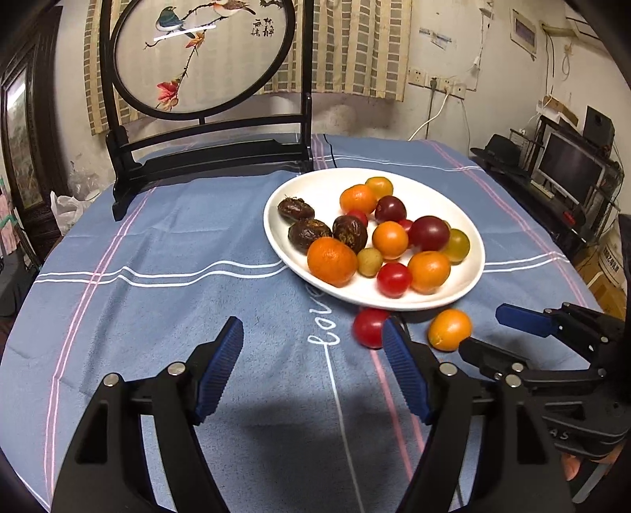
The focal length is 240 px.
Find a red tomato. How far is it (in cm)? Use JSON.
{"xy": [370, 328], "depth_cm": 17.2}
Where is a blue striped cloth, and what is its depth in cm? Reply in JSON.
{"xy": [158, 276], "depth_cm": 22.4}
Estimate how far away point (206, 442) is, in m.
0.119
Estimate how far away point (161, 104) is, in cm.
27.0
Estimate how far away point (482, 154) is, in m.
0.911
